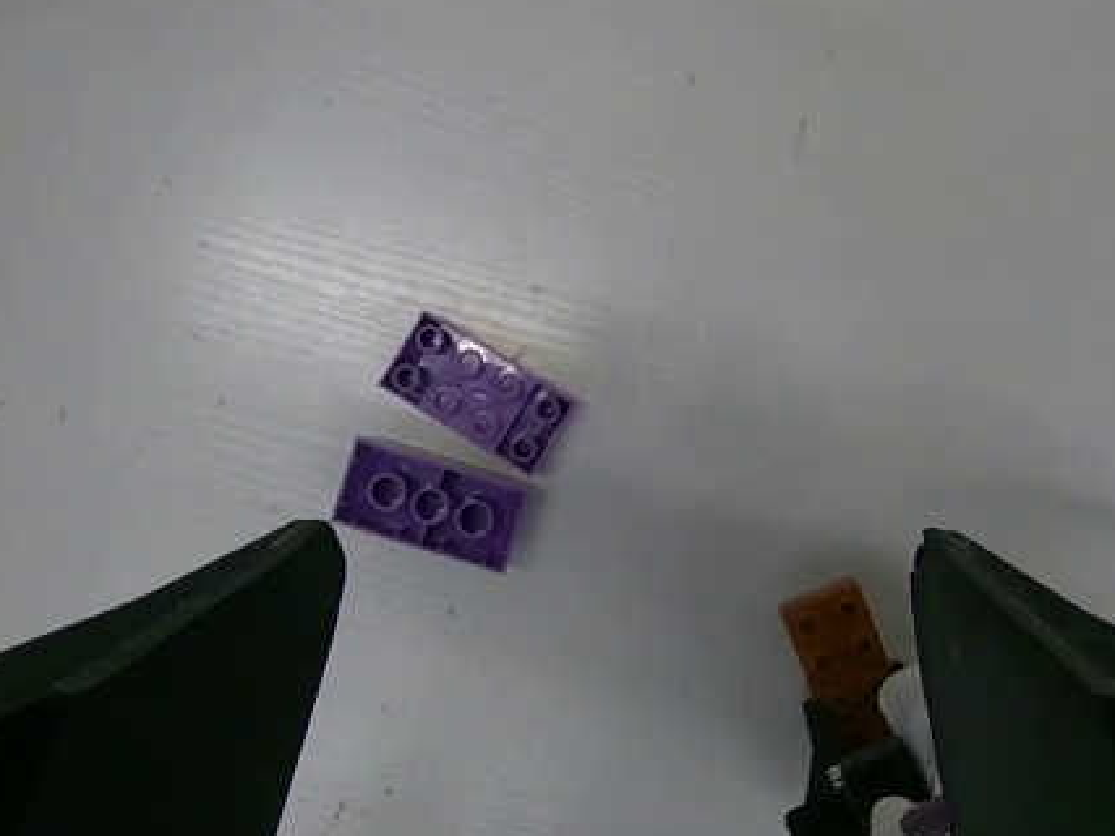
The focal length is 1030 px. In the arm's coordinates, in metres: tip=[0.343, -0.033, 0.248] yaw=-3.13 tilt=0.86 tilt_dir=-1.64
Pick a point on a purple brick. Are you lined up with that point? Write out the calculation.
Purple brick: pixel (447, 372)
Going straight down, the gripper lands at: (582, 465)
Offset right in the picture ≈ -0.048 m
Offset up in the picture ≈ 0.034 m
Picture right, in the arm's axes = (cos(yaw), sin(yaw)) = (cos(-3.13), sin(-3.13)) = (-1.000, -0.012)
Picture up, in the arm's axes = (-sin(yaw), cos(yaw)) = (0.012, -1.000)
Move = offset right × picture right + offset up × picture up = -0.048 × (-1.000, -0.012) + 0.034 × (0.012, -1.000) = (0.048, -0.033) m
Goal = tip + move = (0.343, -0.033) + (0.048, -0.033) = (0.391, -0.066) m
Length of the move = √(0.048² + (-0.033)²) = 0.058 m
Lined up (within 0.02 m)? 0.058 ≥ 0.02, so no
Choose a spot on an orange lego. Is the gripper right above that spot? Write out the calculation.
Orange lego: pixel (847, 662)
Going straight down, the gripper lands at: (582, 465)
Offset right in the picture ≈ 0.100 m
Offset up in the picture ≈ -0.073 m
Picture right, in the arm's axes = (cos(yaw), sin(yaw)) = (cos(-3.13), sin(-3.13)) = (-1.000, -0.012)
Picture up, in the arm's axes = (-sin(yaw), cos(yaw)) = (0.012, -1.000)
Move = offset right × picture right + offset up × picture up = 0.100 × (-1.000, -0.012) + (-0.073) × (0.012, -1.000) = (-0.101, 0.072) m
Goal = tip + move = (0.343, -0.033) + (-0.101, 0.072) = (0.242, 0.039) m
Length of the move = √((-0.101)² + 0.072²) = 0.124 m
Lined up (within 0.02 m)? 0.124 ≥ 0.02, so no
